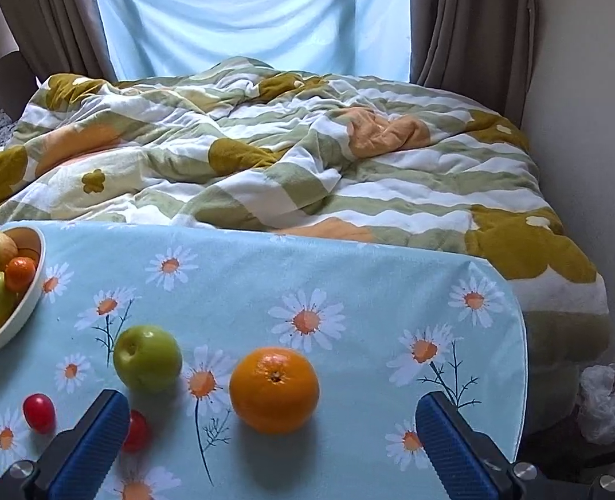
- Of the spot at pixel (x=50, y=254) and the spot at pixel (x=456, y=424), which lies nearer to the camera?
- The spot at pixel (x=456, y=424) is closest.
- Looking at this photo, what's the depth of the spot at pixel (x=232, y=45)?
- Roughly 129.3 centimetres.
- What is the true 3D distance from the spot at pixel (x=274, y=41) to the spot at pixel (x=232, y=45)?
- That's roughly 17.8 centimetres.
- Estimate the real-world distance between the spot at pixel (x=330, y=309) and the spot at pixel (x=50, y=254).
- Close to 34.2 centimetres.
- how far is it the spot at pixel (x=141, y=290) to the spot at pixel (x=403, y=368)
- Just about 24.5 centimetres.
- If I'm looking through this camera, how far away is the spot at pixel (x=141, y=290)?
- Estimated at 30.8 centimetres.
